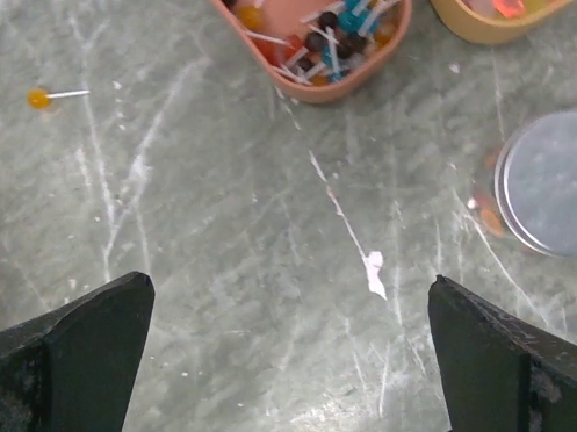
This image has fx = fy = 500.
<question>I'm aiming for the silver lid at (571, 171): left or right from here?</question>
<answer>right</answer>
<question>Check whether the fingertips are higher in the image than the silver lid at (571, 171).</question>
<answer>no</answer>
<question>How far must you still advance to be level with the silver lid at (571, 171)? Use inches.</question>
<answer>4.8 in</answer>
